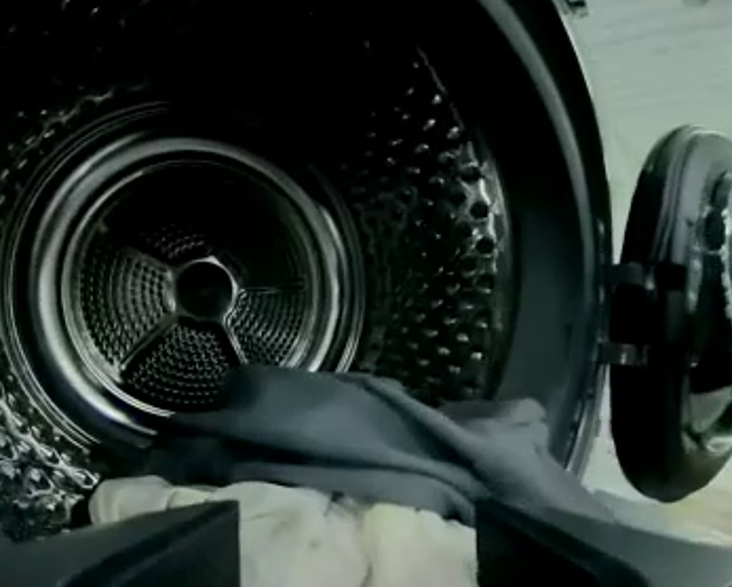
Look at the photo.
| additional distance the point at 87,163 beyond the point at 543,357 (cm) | 9.0 |
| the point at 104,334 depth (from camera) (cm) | 38.2 |
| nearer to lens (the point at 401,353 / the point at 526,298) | point at 526,298 |
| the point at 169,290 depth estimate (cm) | 44.5 |
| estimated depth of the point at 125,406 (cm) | 38.2 |
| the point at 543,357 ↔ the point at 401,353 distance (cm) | 30.1 |
